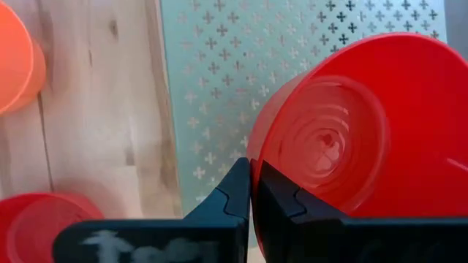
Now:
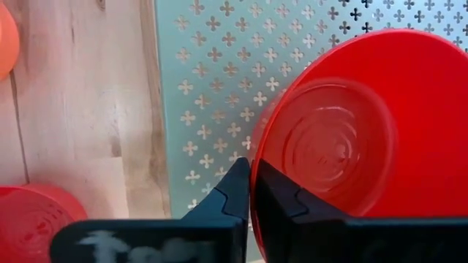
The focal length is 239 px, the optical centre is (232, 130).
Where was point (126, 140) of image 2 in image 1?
[138, 150]
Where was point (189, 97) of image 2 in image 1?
[194, 105]
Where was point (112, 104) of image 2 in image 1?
[126, 117]
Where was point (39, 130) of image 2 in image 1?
[62, 144]
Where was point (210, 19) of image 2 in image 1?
[209, 39]
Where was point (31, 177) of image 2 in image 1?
[55, 186]
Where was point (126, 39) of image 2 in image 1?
[136, 60]
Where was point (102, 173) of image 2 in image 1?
[117, 180]
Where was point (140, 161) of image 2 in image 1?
[151, 168]
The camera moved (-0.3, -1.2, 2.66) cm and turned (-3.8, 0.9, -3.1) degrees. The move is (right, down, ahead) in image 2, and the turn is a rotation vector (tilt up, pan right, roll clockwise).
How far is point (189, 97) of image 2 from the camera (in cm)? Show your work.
Same point in image 1: (194, 105)
Lens distortion: small
With the camera's turn undone = (194, 105) rotated by (3.8, -0.9, 3.1) degrees = (192, 87)
Shift in y = 87 - 97 = -10 px
Pixels from centre = 87 - 130 = -43 px
Depth = (focal length * move down - pixels from centre * move ahead) / shift = (239 * (-1.2) - (-43) * 2.66) / (-10) = (-286.8 - (-114.38)) / (-10) = -172.42 / (-10) = 17.2 cm
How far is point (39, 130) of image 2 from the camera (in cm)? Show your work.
Same point in image 1: (62, 144)
Lens distortion: small
With the camera's turn undone = (62, 144) rotated by (3.8, -0.9, 3.1) degrees = (56, 119)
Shift in x = 56 - 39 = 17 px
Pixels from centre = 56 - 232 = -176 px
Depth = (focal length * move right - pixels from centre * move ahead) / shift = (239 * (-0.3) - (-176) * 2.66) / 17 = (-71.7 - (-468.16)) / 17 = 396.46 / 17 = 23.3 cm
